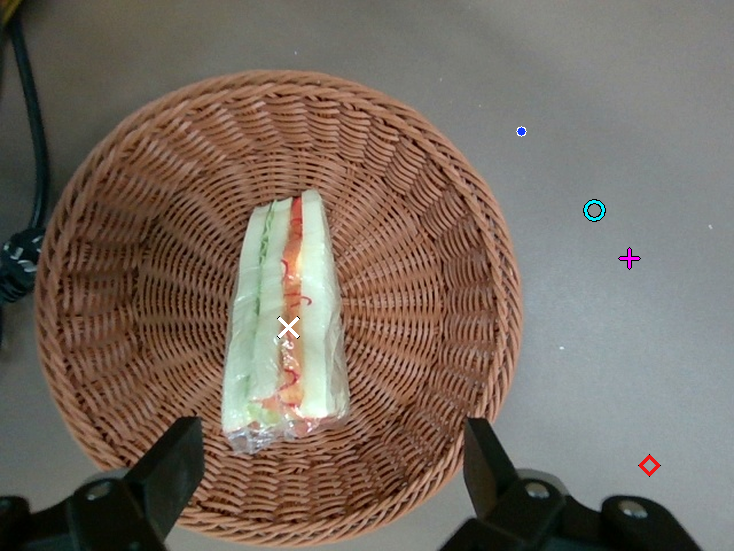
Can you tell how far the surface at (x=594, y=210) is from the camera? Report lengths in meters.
Approximately 0.323 m.
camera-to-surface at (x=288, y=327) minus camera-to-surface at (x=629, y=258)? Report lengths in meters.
Approximately -0.109 m.
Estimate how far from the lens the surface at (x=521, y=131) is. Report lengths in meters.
Approximately 0.316 m.
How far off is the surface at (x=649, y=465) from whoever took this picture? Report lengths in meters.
Approximately 0.343 m.
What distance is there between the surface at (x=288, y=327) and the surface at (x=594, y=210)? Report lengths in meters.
Approximately 0.241 m.
